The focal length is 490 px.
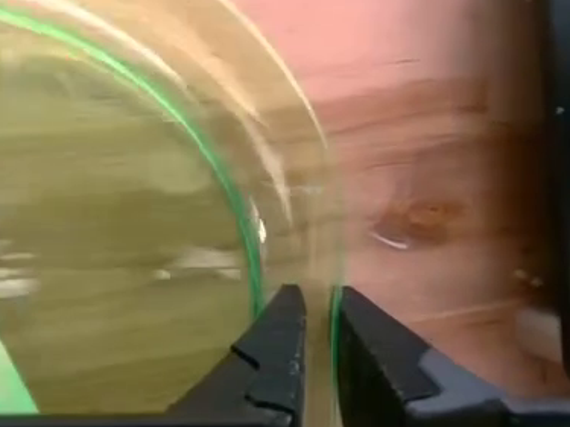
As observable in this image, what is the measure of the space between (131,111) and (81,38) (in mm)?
18

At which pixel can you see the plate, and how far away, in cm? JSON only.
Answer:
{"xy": [2, 240], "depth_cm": 10.2}

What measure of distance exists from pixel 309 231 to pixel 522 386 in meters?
0.069

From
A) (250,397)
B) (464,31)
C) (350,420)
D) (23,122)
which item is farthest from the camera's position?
(464,31)

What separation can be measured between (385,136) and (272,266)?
0.135 ft

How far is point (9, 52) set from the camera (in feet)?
0.334

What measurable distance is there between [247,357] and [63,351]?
0.179 feet

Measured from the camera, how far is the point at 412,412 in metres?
0.058

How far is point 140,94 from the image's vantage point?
0.352 feet

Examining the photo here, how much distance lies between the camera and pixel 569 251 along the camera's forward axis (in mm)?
111

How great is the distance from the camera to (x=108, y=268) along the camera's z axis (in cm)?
10.6

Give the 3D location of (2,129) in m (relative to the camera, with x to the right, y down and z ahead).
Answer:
(-0.060, -0.018, 0.102)

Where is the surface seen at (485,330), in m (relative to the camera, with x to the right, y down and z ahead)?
(0.051, 0.030, 0.125)

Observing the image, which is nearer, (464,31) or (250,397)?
(250,397)

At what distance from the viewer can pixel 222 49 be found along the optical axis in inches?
4.37

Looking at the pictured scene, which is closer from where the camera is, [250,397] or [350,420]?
[250,397]

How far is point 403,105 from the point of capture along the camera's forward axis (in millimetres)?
120

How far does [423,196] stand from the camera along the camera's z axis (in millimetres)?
121
